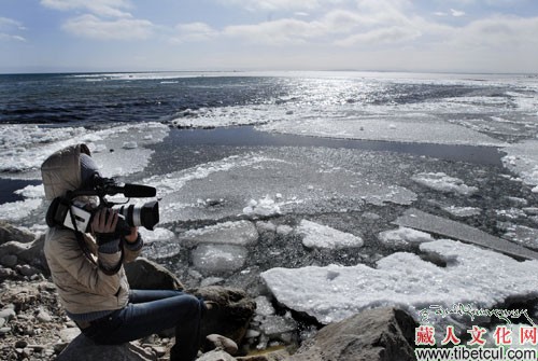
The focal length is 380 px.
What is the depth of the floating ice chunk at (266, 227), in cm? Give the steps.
Edges: (256, 227), (275, 225)
Actual size ≈ 32.8 cm
Apparent size = √((275 - 256)² + (227 - 225)²) = 19 px
Depth = focal length × actual size / apparent size = 380 × 32.8 / 19 = 656.0 cm
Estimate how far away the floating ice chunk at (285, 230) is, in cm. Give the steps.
Edges: (276, 229), (293, 230)
Actual size ≈ 28.2 cm
Apparent size = √((293 - 276)² + (230 - 229)²) = 17 px
Depth = focal length × actual size / apparent size = 380 × 28.2 / 17 = 630.4 cm
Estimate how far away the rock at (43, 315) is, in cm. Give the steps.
Edges: (36, 313), (52, 320)
Actual size ≈ 16.1 cm
Apparent size = √((52 - 36)² + (320 - 313)²) = 17 px
Depth = focal length × actual size / apparent size = 380 × 16.1 / 17 = 359.9 cm
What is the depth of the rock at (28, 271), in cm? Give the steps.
Edges: (15, 268), (38, 272)
Actual size ≈ 28.7 cm
Apparent size = √((38 - 15)² + (272 - 268)²) = 23 px
Depth = focal length × actual size / apparent size = 380 × 28.7 / 23 = 474.2 cm
